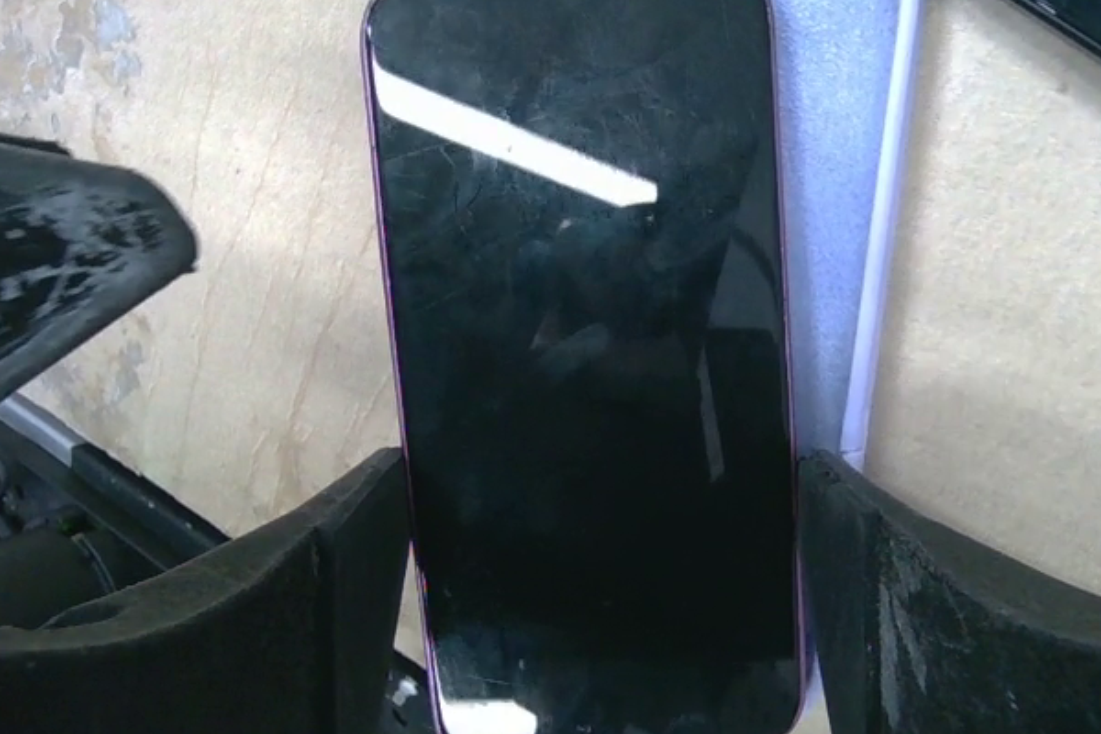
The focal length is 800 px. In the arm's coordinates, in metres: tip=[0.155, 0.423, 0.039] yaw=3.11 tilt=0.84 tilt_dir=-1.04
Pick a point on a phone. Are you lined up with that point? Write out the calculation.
Phone: pixel (584, 356)
Spot straight below the gripper: (606, 466)
Offset right in the picture ≈ -0.001 m
Offset up in the picture ≈ 0.021 m
Picture right, in the arm's axes = (cos(yaw), sin(yaw)) = (cos(3.11), sin(3.11)) = (-1.000, 0.032)
Picture up, in the arm's axes = (-sin(yaw), cos(yaw)) = (-0.032, -1.000)
Move = offset right × picture right + offset up × picture up = -0.001 × (-1.000, 0.032) + 0.021 × (-0.032, -1.000) = (0.000, -0.021) m
Target = tip + move = (0.155, 0.423) + (0.000, -0.021) = (0.155, 0.402) m
Distance to move = √(0.000² + (-0.021)²) = 0.021 m
Lined up (within 0.02 m)? 0.021 ≥ 0.02, so no
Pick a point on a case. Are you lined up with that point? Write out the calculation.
Case: pixel (856, 155)
Spot straight below the gripper: (606, 466)
Offset right in the picture ≈ 0.036 m
Offset up in the picture ≈ 0.056 m
Picture right, in the arm's axes = (cos(yaw), sin(yaw)) = (cos(3.11), sin(3.11)) = (-1.000, 0.032)
Picture up, in the arm's axes = (-sin(yaw), cos(yaw)) = (-0.032, -1.000)
Move = offset right × picture right + offset up × picture up = 0.036 × (-1.000, 0.032) + 0.056 × (-0.032, -1.000) = (-0.038, -0.055) m
Target = tip + move = (0.155, 0.423) + (-0.038, -0.055) = (0.117, 0.368) m
Distance to move = √((-0.038)² + (-0.055)²) = 0.067 m
Lined up (within 0.02 m)? 0.067 ≥ 0.02, so no
